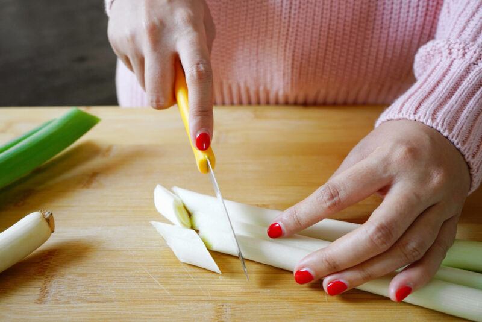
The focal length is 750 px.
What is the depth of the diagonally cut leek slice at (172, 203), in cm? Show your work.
Edges: (153, 192), (192, 225)
Real size ≈ 3.3 cm
Size in pixels = √((192 − 153)² + (225 − 192)²) = 51 px
Distance = focal length × real size / size in pixels = 750 × 3.3 / 51 = 48.5 cm
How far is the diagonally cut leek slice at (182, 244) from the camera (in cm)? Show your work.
Edges: (151, 221), (221, 273)
Real size ≈ 5.3 cm
Size in pixels = √((221 − 151)² + (273 − 221)²) = 87 px
Distance = focal length × real size / size in pixels = 750 × 5.3 / 87 = 45.7 cm
